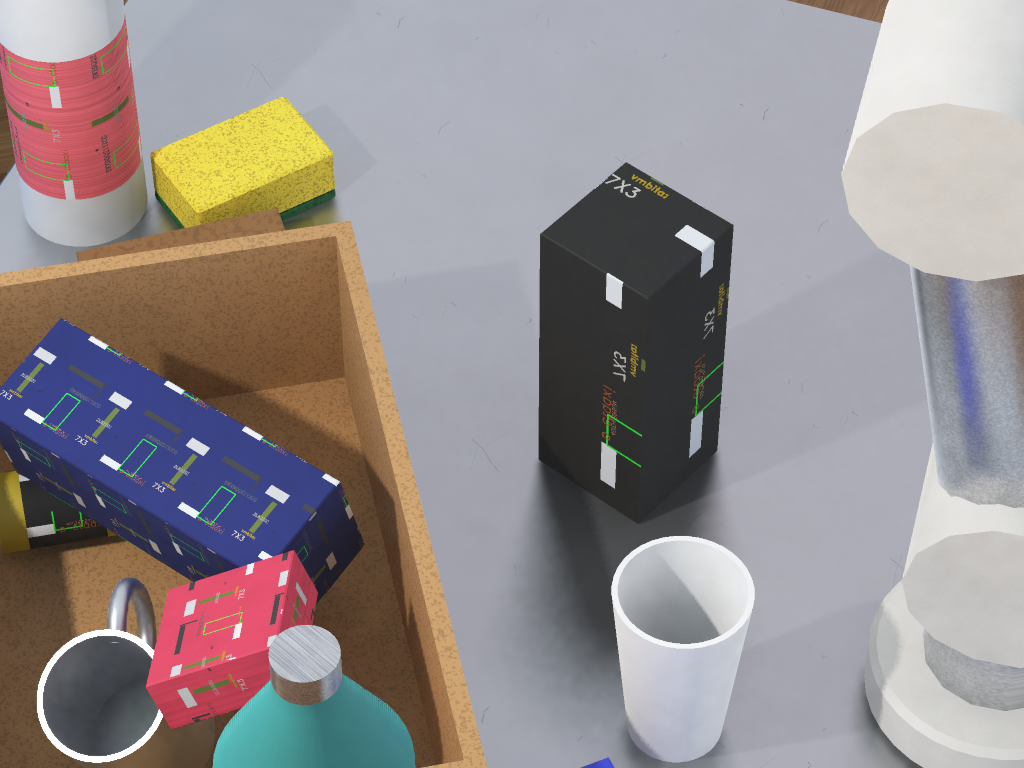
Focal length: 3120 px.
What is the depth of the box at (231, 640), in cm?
154.2
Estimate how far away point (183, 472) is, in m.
1.61
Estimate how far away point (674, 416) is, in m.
1.71
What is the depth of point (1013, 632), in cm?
154.1
